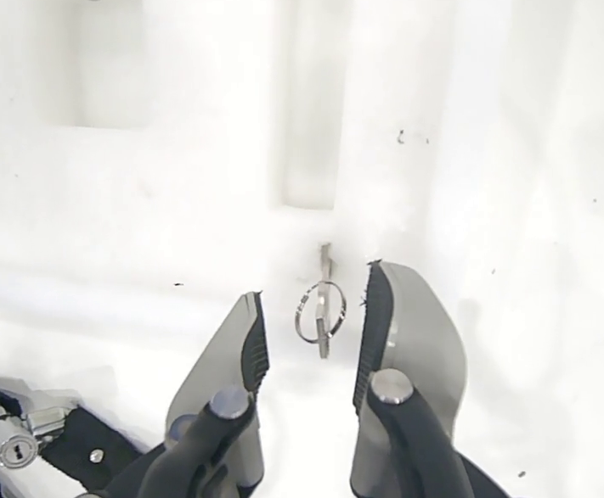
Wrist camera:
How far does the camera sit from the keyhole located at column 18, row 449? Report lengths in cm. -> 20.5 centimeters
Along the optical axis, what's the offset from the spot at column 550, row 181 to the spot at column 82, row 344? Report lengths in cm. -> 7.1 centimeters
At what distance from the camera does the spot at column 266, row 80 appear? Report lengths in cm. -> 14.5 centimeters
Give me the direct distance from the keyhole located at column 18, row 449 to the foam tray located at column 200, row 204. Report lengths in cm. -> 17.2 centimeters
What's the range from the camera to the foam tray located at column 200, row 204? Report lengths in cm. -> 15.8 centimeters
